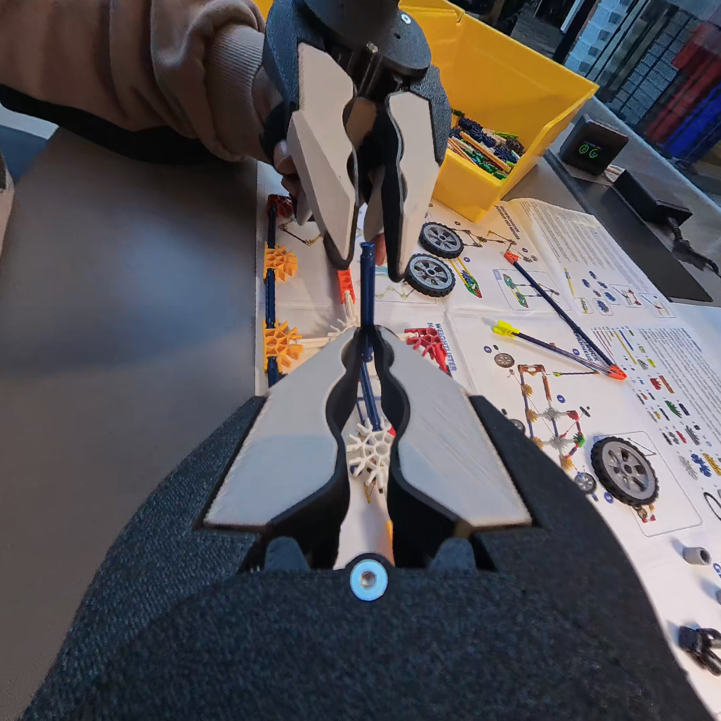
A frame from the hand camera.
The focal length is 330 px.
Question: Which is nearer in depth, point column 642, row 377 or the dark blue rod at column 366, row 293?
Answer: When point column 642, row 377 and the dark blue rod at column 366, row 293 are compared by distance to the camera, the closer is the dark blue rod at column 366, row 293.

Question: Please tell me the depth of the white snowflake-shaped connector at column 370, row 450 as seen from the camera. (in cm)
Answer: The distance between the lens and the white snowflake-shaped connector at column 370, row 450 is 17.8 cm.

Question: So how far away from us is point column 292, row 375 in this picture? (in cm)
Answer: In camera coordinates, point column 292, row 375 has a depth of 10.4 cm.

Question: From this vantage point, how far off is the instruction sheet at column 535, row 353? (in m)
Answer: Measured from the camera, the instruction sheet at column 535, row 353 is 0.267 m away.

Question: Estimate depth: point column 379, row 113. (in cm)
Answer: The z-distance from the camera to point column 379, row 113 is 16.4 cm.

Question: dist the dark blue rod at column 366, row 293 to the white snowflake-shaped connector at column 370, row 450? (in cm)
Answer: The real-world distance between the dark blue rod at column 366, row 293 and the white snowflake-shaped connector at column 370, row 450 is approximately 8.6 cm.

